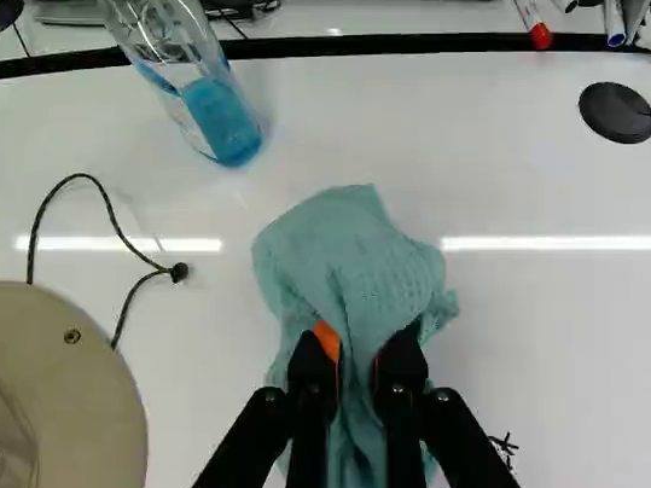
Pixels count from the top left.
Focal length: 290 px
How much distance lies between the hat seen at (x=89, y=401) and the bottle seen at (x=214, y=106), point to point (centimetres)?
27.5

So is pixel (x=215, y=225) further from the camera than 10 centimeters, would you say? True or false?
true

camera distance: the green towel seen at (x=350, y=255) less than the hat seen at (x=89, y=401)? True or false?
true

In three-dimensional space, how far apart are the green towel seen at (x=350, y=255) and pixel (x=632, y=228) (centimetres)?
32.7

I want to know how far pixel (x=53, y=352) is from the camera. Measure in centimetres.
27.0

